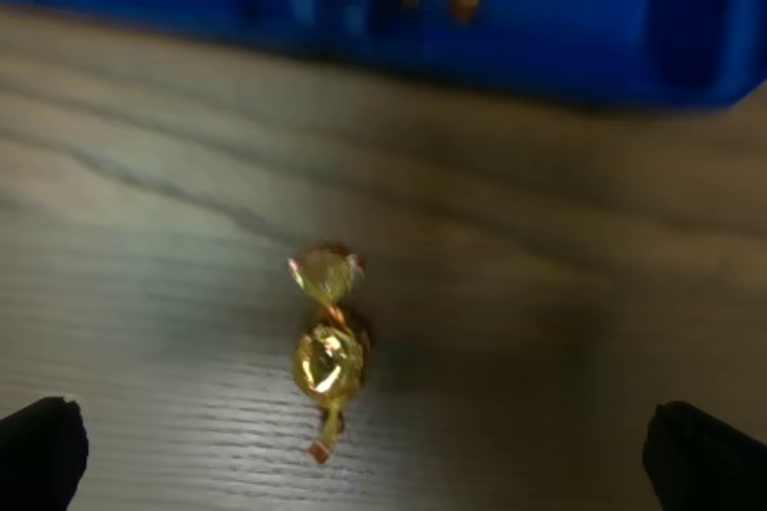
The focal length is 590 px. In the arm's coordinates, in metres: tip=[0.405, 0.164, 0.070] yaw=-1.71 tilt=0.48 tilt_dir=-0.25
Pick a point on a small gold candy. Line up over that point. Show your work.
Small gold candy: pixel (323, 353)
Where the gripper would land: (365, 314)
Offset right in the image ~ -0.012 m
Offset up in the image ~ -0.009 m
Image right, in the arm's axes = (cos(yaw), sin(yaw)) = (cos(-1.71), sin(-1.71)) = (-0.139, -0.990)
Image up, in the arm's axes = (-sin(yaw), cos(yaw)) = (0.990, -0.139)
Move = offset right * image right + offset up * image up = -0.012 * (-0.139, -0.990) + (-0.009) * (0.990, -0.139) = (-0.007, 0.013) m
Target = tip + move = (0.405, 0.164) + (-0.007, 0.013) = (0.398, 0.177) m
Length of the move = sqrt((-0.007)**2 + 0.013**2) = 0.015 m
Lined up to begin with (within 0.02 m)? 0.015 < 0.02, so yes
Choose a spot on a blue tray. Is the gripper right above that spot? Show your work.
Blue tray: pixel (670, 17)
Where the gripper would land: (365, 314)
Offset right in the image ~ 0.082 m
Offset up in the image ~ 0.089 m
Image right, in the arm's axes = (cos(yaw), sin(yaw)) = (cos(-1.71), sin(-1.71)) = (-0.139, -0.990)
Image up, in the arm's axes = (-sin(yaw), cos(yaw)) = (0.990, -0.139)
Move = offset right * image right + offset up * image up = 0.082 * (-0.139, -0.990) + 0.089 * (0.990, -0.139) = (0.077, -0.094) m
Target = tip + move = (0.405, 0.164) + (0.077, -0.094) = (0.482, 0.070) m
Length of the move = sqrt(0.077**2 + (-0.094)**2) = 0.122 m
Lined up (within 0.02 m)? 0.122 >= 0.02, so no
